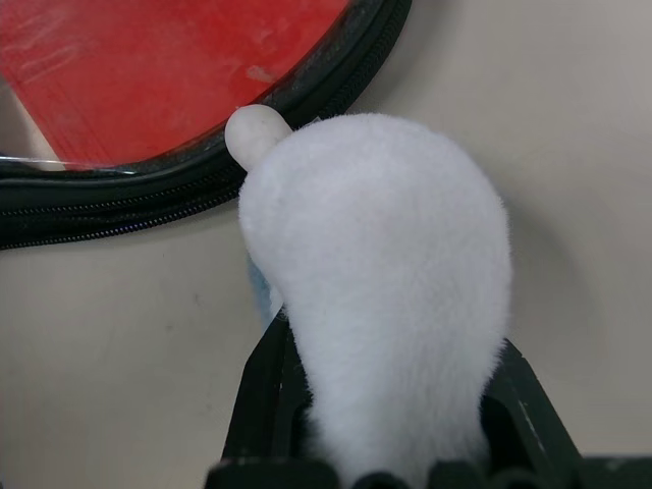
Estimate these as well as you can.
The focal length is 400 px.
Operator: Where along the depth axis is the soft white plush toy near (378,294), counting from the camera (m)?
Robot: 0.057 meters
Operator: What distance is pixel (119,209) from the camera at (m)?
Robot: 0.124 meters
Operator: distance camera pixel (324,318)
(in m)
Robot: 0.059 meters
Operator: Verify: pixel (199,139) has smaller depth from the camera than pixel (46,93).
Robot: yep
